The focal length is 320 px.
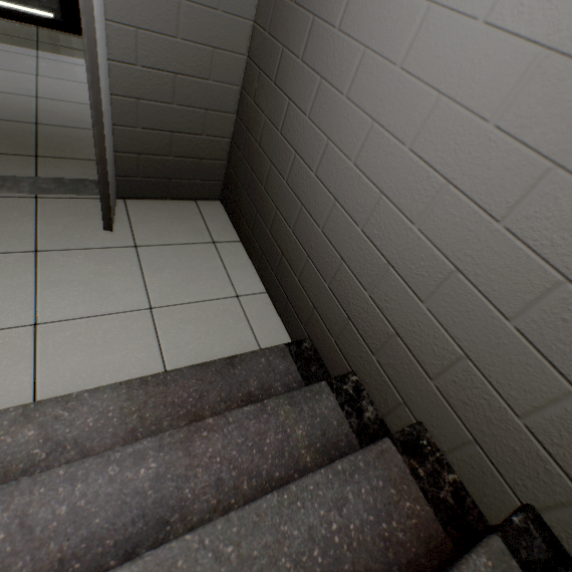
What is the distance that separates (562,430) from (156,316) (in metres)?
1.65

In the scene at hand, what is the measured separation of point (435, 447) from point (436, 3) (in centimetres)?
136

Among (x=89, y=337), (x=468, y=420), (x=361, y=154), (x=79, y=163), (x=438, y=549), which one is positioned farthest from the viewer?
(x=79, y=163)

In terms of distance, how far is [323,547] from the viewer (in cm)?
79

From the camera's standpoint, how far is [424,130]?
1.00 m

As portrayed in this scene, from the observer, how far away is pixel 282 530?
2.59 ft

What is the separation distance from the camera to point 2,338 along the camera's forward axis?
4.55 feet

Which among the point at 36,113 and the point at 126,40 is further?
the point at 36,113

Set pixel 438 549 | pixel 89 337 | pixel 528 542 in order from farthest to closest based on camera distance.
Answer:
pixel 89 337, pixel 438 549, pixel 528 542

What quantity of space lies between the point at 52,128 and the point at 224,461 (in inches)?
115

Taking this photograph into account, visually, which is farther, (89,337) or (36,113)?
(36,113)

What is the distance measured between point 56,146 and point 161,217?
1060mm

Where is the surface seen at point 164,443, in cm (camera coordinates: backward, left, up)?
(-99, 38, -49)

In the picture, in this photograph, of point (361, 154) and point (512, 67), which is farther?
point (361, 154)

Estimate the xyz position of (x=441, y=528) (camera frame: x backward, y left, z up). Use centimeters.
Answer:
(-91, -44, -69)

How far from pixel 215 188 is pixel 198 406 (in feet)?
5.79

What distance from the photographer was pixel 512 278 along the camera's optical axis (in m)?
0.84

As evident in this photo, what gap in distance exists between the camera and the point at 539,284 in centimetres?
79

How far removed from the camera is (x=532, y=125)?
77cm

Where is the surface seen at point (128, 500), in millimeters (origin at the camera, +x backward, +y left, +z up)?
(-873, 434, -591)

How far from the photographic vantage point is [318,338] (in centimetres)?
162

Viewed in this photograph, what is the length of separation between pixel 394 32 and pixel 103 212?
1698mm

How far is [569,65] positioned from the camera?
0.70 metres
